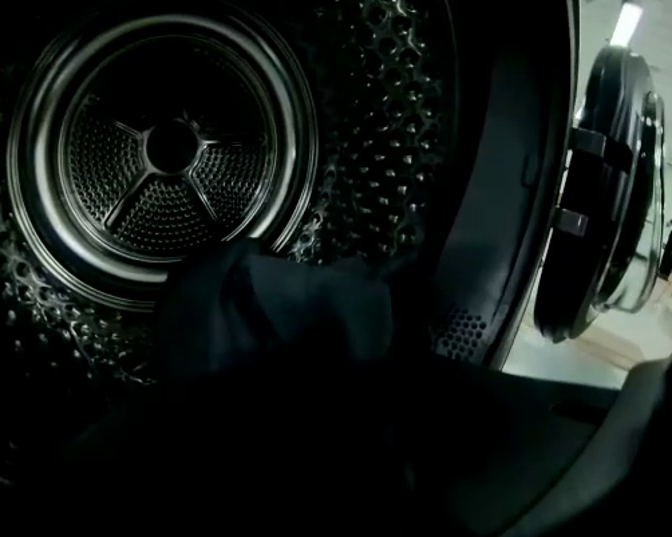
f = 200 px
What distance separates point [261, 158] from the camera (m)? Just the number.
0.380

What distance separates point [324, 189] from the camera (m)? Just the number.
0.431

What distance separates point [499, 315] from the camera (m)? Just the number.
0.121

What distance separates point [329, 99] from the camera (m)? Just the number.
0.328

